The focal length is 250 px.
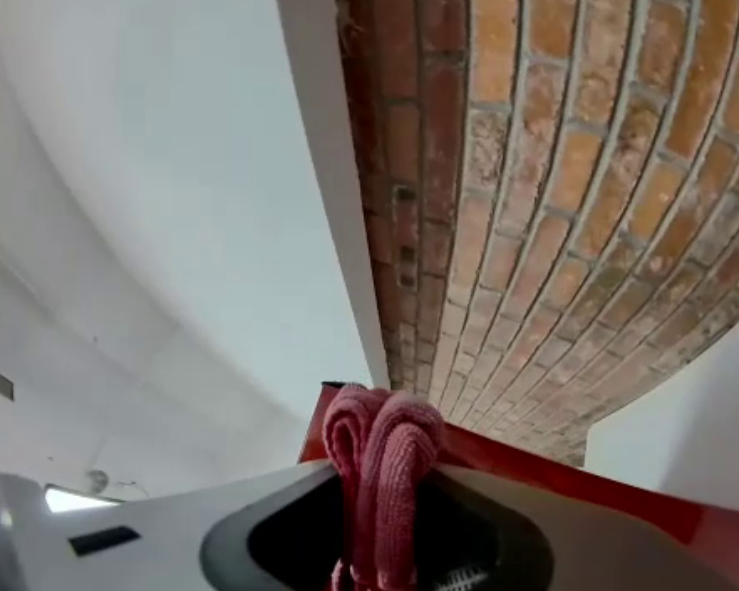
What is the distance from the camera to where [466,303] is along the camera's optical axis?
1.700ft

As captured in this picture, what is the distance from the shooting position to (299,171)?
0.949 ft

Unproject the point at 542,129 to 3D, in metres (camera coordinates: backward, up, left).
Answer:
(-0.244, 0.207, -0.202)

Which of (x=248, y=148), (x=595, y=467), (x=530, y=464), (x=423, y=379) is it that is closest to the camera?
(x=530, y=464)

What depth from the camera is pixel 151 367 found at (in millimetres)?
1385

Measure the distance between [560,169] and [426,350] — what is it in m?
0.58

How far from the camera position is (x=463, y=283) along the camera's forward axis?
0.48 meters

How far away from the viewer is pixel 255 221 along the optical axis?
1.287 feet

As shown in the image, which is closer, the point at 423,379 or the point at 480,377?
the point at 480,377

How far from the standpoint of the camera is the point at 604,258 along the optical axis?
0.966 ft

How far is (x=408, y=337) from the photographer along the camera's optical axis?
72.8 cm

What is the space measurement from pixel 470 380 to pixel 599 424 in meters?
0.43

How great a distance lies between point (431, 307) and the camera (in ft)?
1.91

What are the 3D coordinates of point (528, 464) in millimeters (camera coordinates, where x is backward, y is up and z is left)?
(-104, -91, -87)

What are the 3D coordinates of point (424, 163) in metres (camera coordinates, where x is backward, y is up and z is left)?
(-0.357, 0.200, -0.080)

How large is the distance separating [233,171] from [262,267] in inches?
7.87

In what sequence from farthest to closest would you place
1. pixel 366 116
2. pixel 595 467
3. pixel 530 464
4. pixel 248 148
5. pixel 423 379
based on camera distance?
1. pixel 423 379
2. pixel 595 467
3. pixel 366 116
4. pixel 248 148
5. pixel 530 464

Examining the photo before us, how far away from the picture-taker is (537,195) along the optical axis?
0.30m

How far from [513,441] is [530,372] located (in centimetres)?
63.7

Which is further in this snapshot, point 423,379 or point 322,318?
point 423,379

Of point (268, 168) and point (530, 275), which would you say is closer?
point (268, 168)

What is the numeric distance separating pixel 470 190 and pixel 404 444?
375 mm

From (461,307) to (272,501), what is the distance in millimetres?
530
